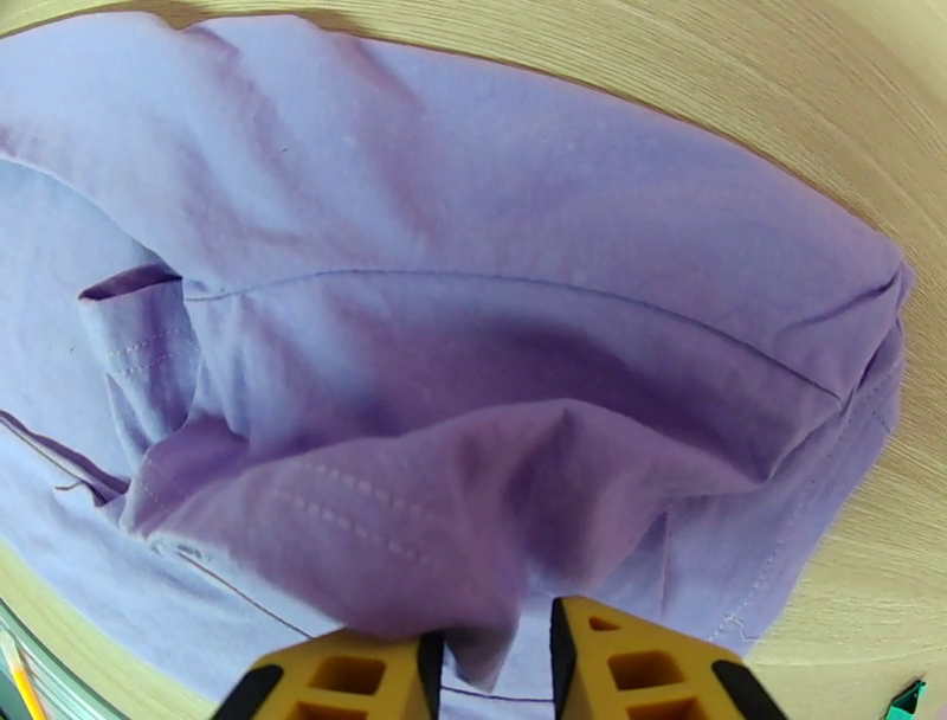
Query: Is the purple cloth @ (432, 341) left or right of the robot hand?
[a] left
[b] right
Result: [a] left
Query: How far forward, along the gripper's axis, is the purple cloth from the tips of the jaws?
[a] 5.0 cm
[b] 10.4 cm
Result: [a] 5.0 cm
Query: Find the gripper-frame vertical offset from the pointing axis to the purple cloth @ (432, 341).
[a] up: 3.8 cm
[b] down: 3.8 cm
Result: [a] up: 3.8 cm
